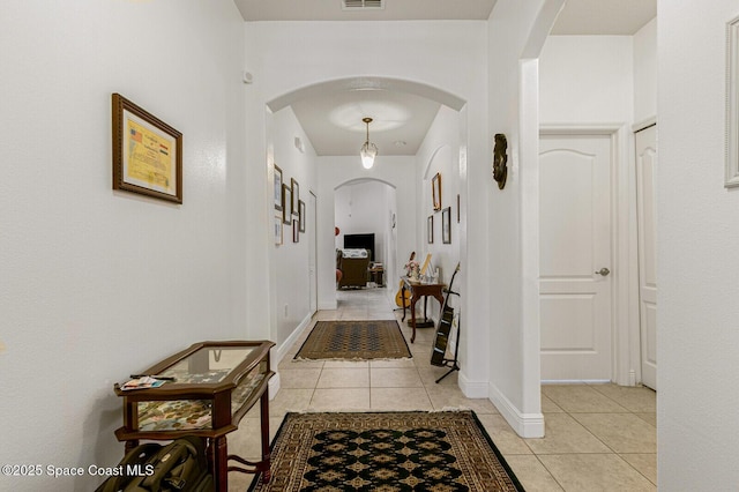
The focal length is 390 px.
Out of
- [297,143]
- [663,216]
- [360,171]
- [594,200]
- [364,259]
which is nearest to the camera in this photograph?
[663,216]

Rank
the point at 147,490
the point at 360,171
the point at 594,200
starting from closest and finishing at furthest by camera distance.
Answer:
the point at 147,490
the point at 594,200
the point at 360,171

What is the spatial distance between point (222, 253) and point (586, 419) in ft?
8.97

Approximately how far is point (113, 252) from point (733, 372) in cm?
205

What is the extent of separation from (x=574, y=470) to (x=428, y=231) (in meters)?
4.52

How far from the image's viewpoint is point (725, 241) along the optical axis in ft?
3.75

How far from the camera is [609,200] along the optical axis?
345 cm

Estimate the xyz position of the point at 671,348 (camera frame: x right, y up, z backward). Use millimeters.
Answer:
(1044, -353, -1349)

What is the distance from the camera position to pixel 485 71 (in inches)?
124

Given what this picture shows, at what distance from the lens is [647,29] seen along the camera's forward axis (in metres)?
3.18

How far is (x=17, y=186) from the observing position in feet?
3.46

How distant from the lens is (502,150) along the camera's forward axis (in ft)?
8.96

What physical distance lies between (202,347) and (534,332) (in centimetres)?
196

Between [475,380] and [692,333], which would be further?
[475,380]

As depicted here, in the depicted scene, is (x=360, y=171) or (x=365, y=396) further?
(x=360, y=171)

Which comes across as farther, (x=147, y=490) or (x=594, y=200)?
(x=594, y=200)

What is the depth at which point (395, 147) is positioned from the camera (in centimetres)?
686

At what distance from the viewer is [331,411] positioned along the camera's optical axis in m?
2.87

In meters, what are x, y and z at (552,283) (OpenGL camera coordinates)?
(1.63, -0.33, -3.47)

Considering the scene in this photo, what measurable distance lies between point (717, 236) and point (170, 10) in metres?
2.39

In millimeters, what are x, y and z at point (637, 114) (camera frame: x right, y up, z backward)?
(2277, 1111, -3309)

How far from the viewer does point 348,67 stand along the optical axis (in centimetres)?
312

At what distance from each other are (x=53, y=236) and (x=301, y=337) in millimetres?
4343
